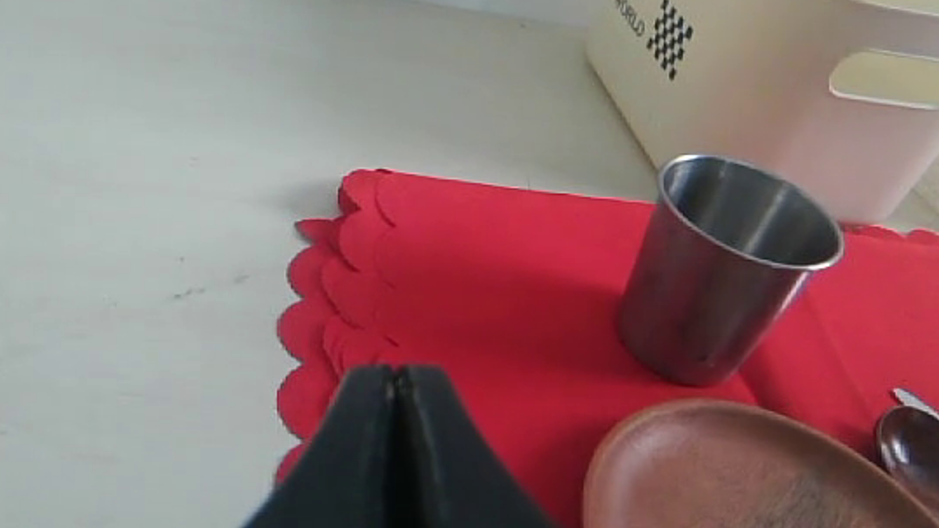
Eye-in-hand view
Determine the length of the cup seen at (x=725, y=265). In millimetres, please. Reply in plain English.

Estimated 97 millimeters.

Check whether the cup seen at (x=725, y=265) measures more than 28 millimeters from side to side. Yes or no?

Yes.

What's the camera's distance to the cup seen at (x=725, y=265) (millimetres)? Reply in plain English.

It's roughly 329 millimeters from the lens.

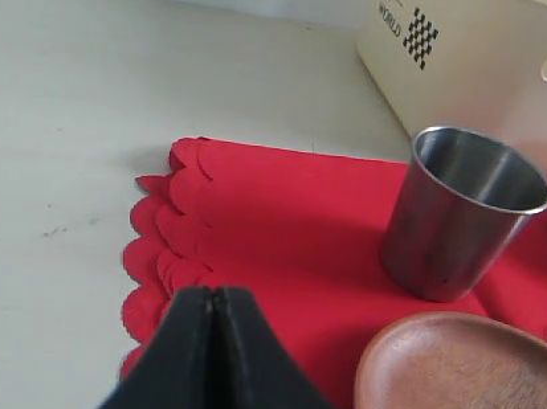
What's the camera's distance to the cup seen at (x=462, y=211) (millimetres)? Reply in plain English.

It's roughly 330 millimeters from the lens.

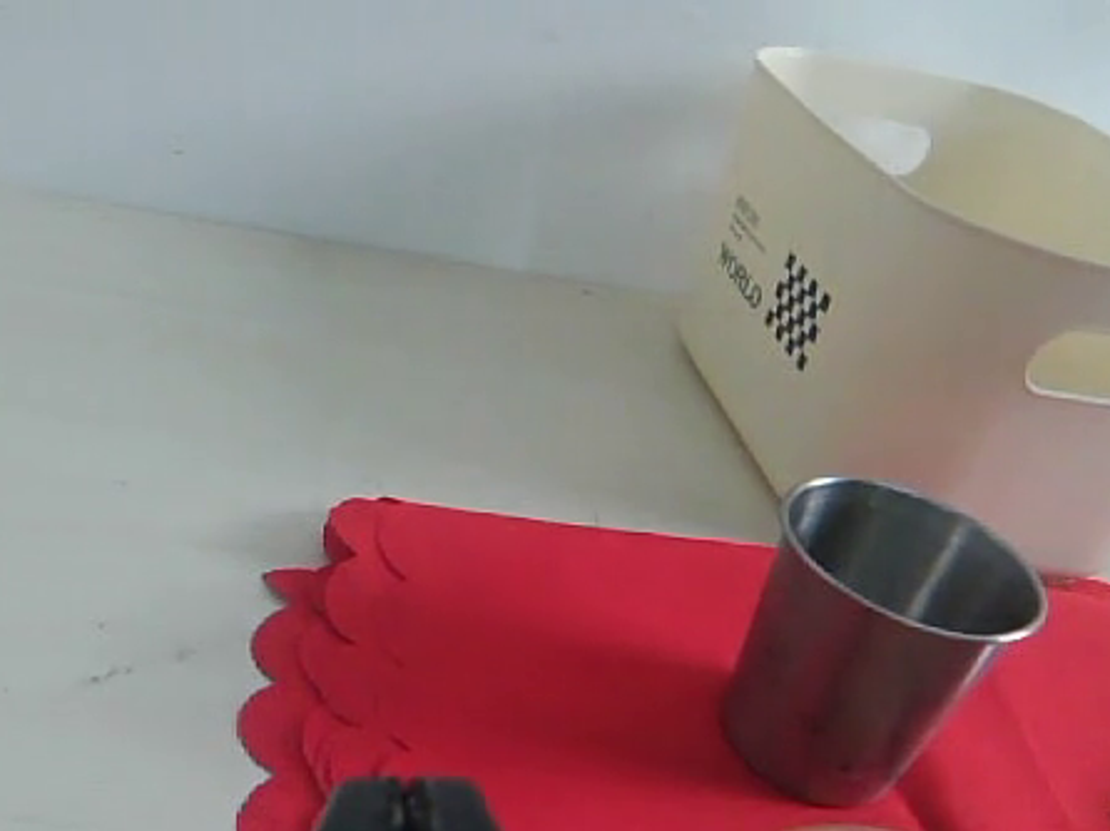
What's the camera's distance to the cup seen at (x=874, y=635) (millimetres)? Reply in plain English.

It's roughly 330 millimeters from the lens.

